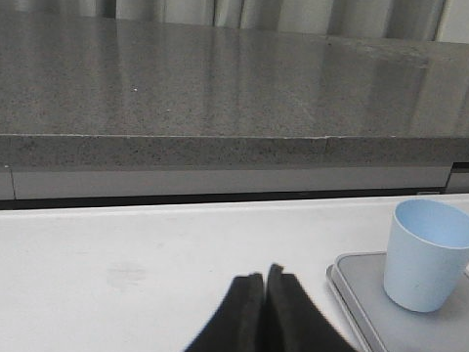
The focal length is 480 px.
### Where would you grab the cup at [454, 234], its right or left side, to pull it in toward the middle of the image?
A: right
B: left
B

### Which half, bottom or top, does the cup at [454, 234] occupy after the frame is given a three-quarter turn anticlockwise?
A: bottom
B: top
A

